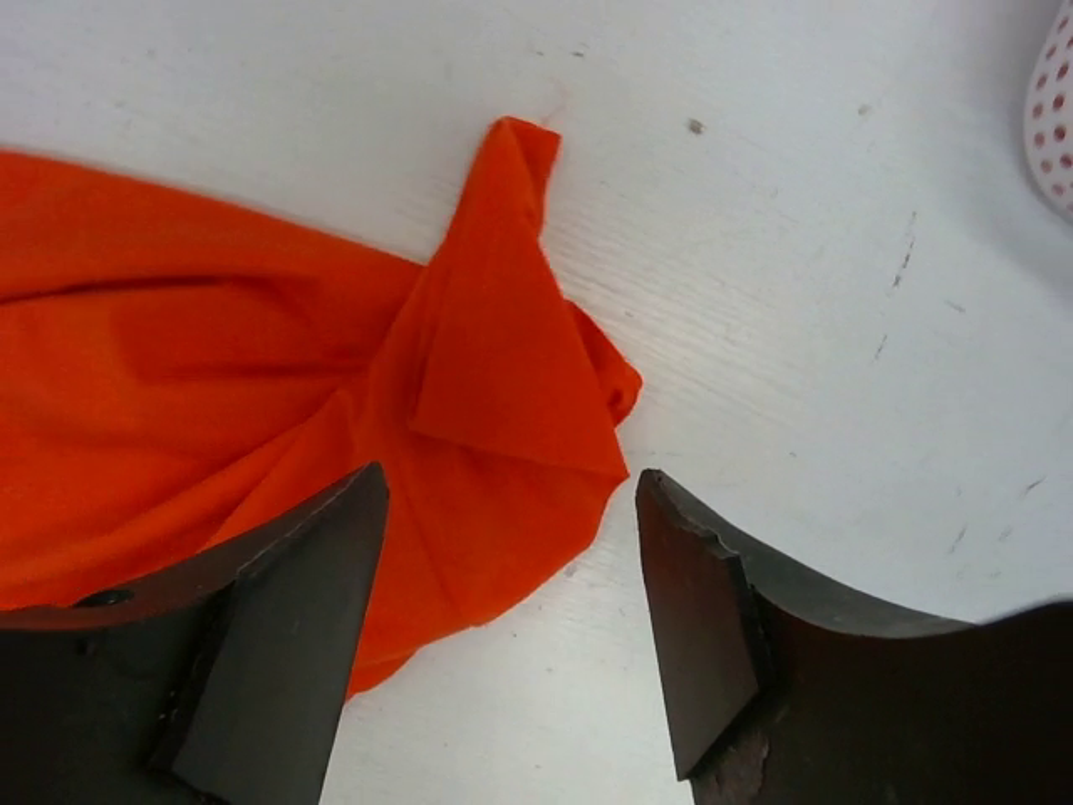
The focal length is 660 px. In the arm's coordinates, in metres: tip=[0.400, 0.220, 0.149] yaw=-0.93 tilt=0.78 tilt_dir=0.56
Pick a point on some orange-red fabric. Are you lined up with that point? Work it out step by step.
Orange-red fabric: at (210, 359)
Spot straight below the gripper: (500, 427)
Offset right in the picture ≈ -0.110 m
Offset up in the picture ≈ 0.025 m
Picture right, in the arm's axes = (cos(yaw), sin(yaw)) = (cos(-0.93), sin(-0.93)) = (0.598, -0.802)
Picture up, in the arm's axes = (-sin(yaw), cos(yaw)) = (0.802, 0.598)
Move = offset right · picture right + offset up · picture up = -0.110 · (0.598, -0.802) + 0.025 · (0.802, 0.598) = (-0.046, 0.103) m
Target = tip + move = (0.400, 0.220) + (-0.046, 0.103) = (0.354, 0.323) m
Length of the move = √((-0.046)² + 0.103²) = 0.113 m
Lined up (within 0.02 m)? 0.113 ≥ 0.02, so no
